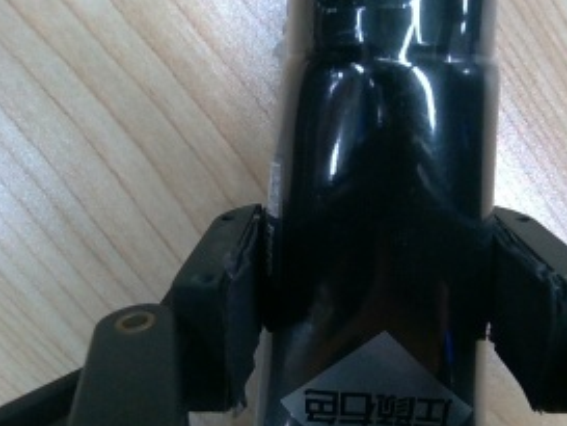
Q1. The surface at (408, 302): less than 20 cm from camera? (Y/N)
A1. Y

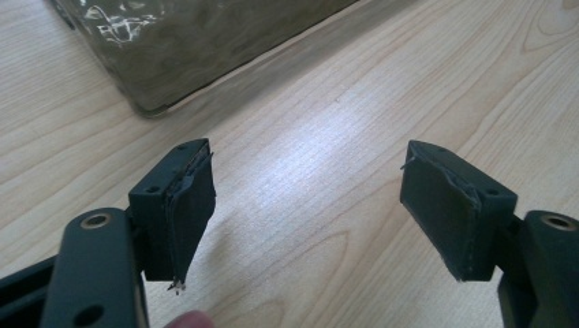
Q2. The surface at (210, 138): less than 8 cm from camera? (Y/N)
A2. N

